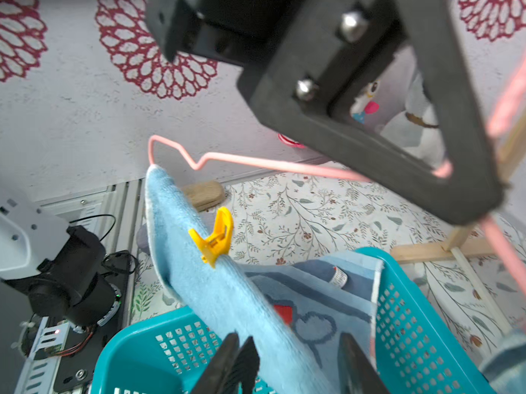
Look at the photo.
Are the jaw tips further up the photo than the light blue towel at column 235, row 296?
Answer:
No
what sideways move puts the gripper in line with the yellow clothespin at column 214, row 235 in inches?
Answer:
Left: 1.9 inches
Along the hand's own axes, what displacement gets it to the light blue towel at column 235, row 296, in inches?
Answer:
Left: 1.4 inches, then down: 1.4 inches, then forward: 2.3 inches
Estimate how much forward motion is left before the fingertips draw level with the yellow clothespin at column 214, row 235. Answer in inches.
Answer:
2.8 inches
